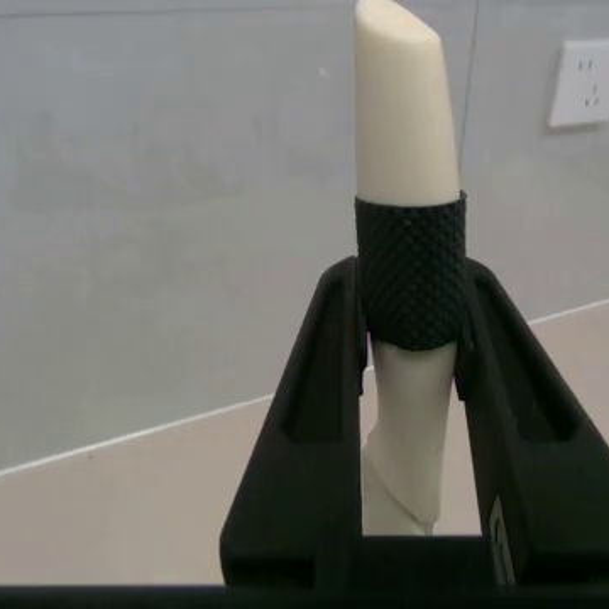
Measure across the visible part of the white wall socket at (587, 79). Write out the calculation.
Real size ≈ 7.8 cm
Edge pixels: (580, 123), (595, 40)
Size in the image = √((595 - 580)² + (123 - 40)²) = 84 px
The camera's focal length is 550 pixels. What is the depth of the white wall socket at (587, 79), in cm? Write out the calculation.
Distance from the camera = focal length × real size / size in the image = 550 × 7.8 / 84 = 51.1 cm
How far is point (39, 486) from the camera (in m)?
0.508
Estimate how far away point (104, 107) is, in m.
0.394
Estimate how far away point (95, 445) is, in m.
0.545
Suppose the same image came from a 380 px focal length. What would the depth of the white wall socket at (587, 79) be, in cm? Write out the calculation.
Distance from the camera = focal length × real size / size in the image = 380 × 7.8 / 84 = 35.3 cm
